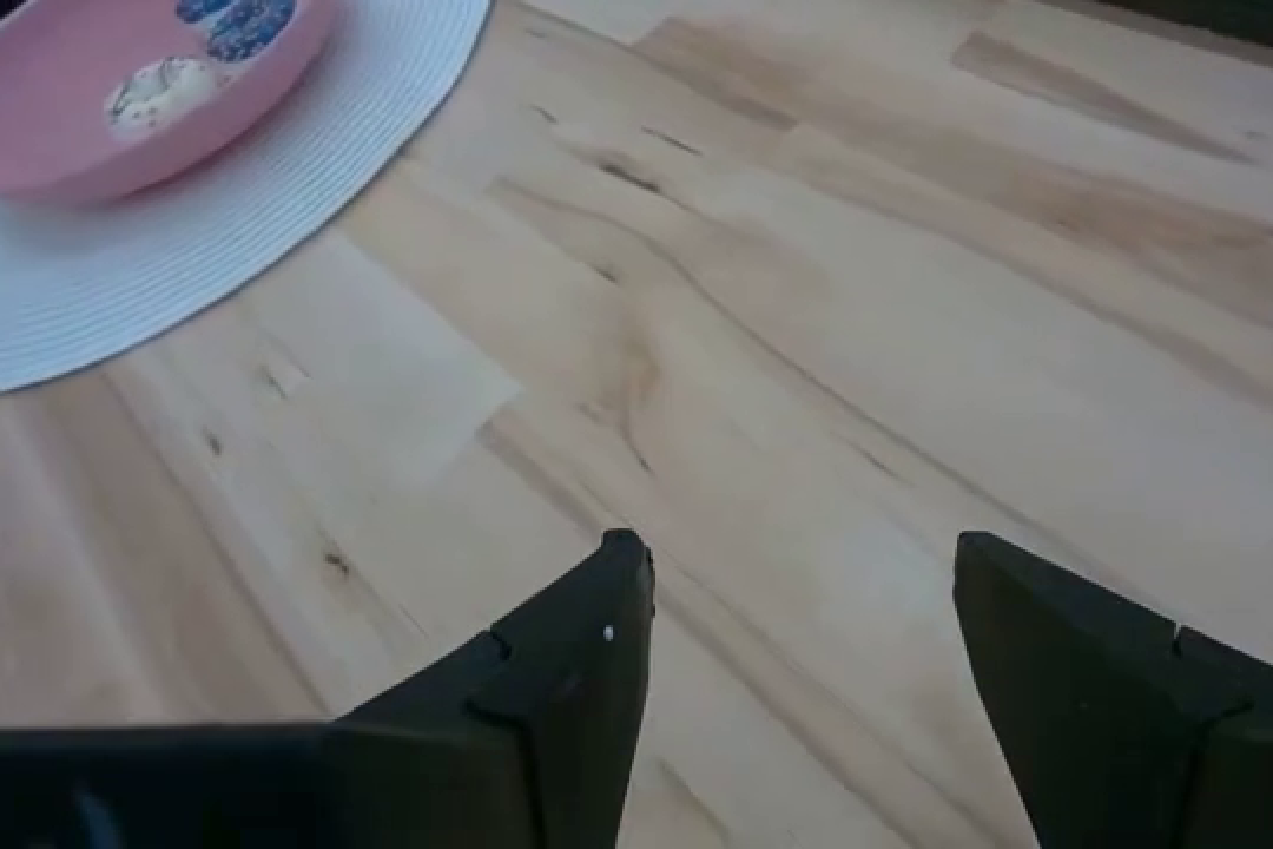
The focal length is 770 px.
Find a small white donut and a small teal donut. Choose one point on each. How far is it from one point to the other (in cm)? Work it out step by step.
Small white donut: pixel (173, 86), depth ≈ 32.5 cm
Small teal donut: pixel (236, 48), depth ≈ 33.4 cm
Difference across the image ≈ 3.0 cm
Depth difference = 33.4 - 32.5 = 0.9 cm
Total distance = √(difference across the image² + depth difference²) = √(3.0² + 0.9²) = 3.1 cm
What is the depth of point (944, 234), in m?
0.225
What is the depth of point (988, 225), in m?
0.223
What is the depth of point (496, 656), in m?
0.070
